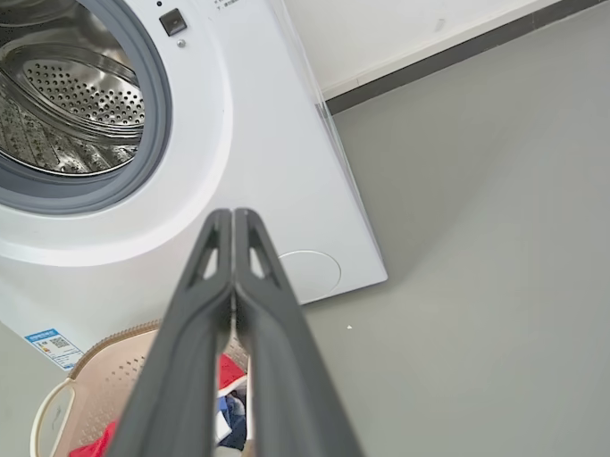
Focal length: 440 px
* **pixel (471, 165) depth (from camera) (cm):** 83.2
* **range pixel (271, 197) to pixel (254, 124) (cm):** 10.6
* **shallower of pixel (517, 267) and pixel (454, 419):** pixel (454, 419)
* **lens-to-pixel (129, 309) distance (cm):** 67.3
